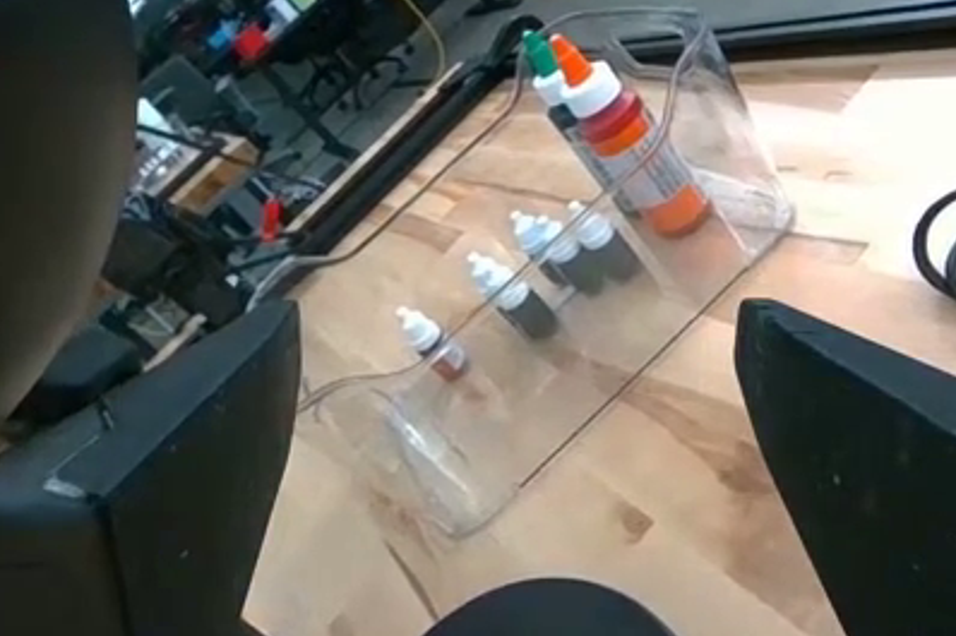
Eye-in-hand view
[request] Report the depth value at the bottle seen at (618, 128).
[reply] 38.0 centimeters
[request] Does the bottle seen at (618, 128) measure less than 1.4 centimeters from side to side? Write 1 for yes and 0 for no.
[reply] 0
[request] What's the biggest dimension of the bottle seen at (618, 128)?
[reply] 11.4 centimeters
